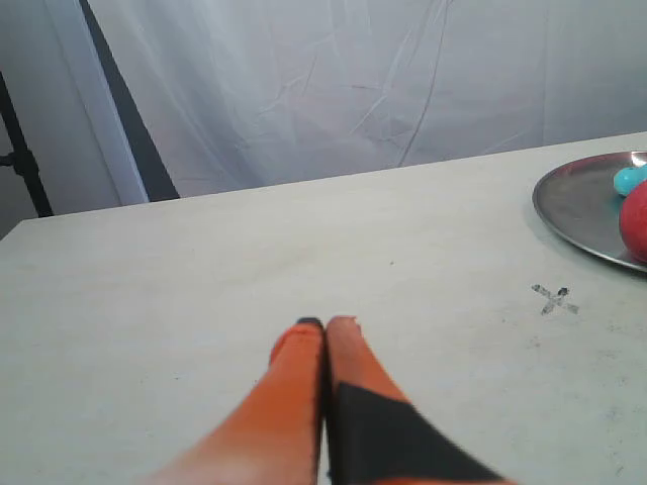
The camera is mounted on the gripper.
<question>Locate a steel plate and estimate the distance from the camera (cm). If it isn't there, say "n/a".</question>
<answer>(x=576, y=202), 53.5 centimetres</answer>
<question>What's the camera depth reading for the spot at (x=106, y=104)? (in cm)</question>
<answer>Approximately 91.0 centimetres.</answer>
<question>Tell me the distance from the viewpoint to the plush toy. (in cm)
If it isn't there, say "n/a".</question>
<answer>n/a</answer>
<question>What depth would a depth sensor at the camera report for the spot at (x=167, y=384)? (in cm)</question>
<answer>Approximately 38.5 centimetres.</answer>
